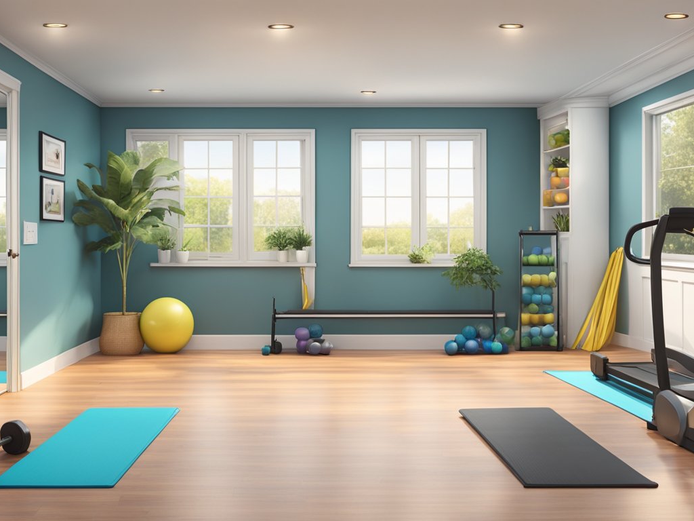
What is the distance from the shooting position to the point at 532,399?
516 centimetres

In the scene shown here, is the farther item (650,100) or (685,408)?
(650,100)

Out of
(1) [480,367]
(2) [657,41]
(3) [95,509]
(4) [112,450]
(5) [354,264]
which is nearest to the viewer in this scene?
(3) [95,509]

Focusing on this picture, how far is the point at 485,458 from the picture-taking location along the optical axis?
3.70 meters

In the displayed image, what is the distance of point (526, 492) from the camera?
3186mm

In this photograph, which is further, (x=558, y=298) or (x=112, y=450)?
(x=558, y=298)

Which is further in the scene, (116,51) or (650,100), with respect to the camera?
(650,100)

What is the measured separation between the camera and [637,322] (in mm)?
7236

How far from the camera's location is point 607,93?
751cm

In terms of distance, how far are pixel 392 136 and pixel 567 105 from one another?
1892 mm

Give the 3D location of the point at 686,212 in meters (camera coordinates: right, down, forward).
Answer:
(1.80, -0.25, 3.83)

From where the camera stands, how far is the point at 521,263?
770cm

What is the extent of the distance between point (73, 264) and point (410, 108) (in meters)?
3.96

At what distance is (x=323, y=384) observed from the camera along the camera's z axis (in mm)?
5751

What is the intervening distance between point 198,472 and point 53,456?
822mm

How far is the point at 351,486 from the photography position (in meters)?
3.27

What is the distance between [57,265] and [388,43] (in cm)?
352

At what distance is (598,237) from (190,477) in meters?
5.66

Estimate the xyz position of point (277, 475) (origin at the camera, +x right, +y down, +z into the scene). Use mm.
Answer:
(-335, 1034, 3421)

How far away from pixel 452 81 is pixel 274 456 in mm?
4412

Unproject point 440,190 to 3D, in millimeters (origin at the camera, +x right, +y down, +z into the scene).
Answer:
(1051, -784, 8059)

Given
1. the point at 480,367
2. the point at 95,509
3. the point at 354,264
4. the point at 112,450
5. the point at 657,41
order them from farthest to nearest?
the point at 354,264
the point at 480,367
the point at 657,41
the point at 112,450
the point at 95,509

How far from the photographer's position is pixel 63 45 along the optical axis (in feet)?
18.1
